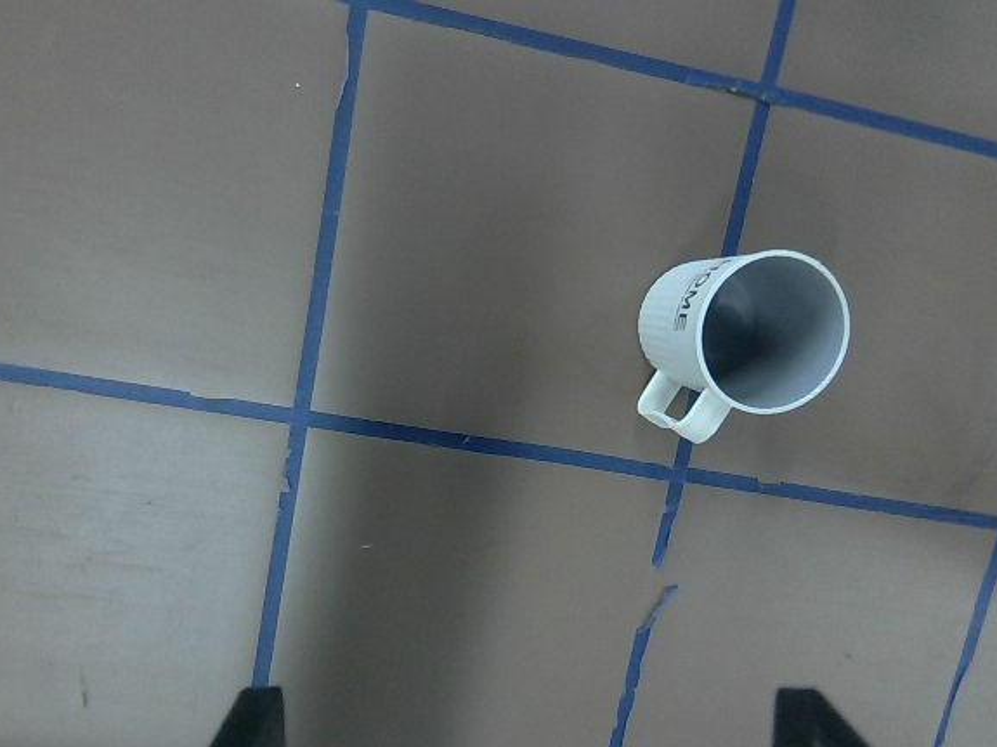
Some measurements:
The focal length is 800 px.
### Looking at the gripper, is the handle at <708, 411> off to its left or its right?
Right

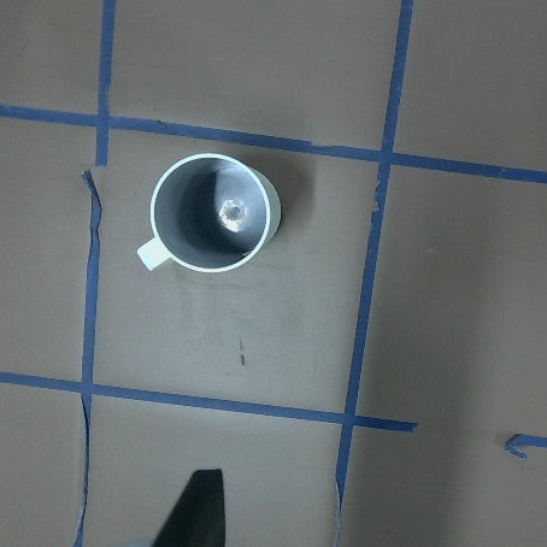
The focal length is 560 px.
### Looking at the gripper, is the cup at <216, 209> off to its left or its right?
Left

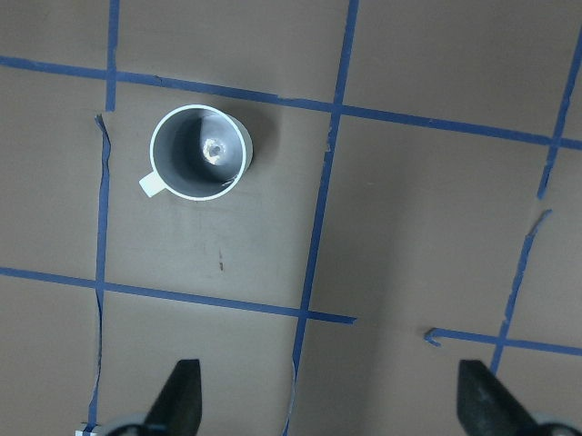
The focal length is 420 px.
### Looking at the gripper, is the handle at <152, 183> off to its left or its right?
Left

